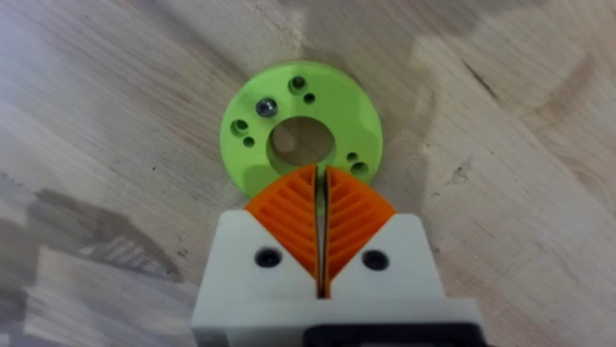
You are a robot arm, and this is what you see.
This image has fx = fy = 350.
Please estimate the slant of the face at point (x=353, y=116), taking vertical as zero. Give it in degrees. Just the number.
87
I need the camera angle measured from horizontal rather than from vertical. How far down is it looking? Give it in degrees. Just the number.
65
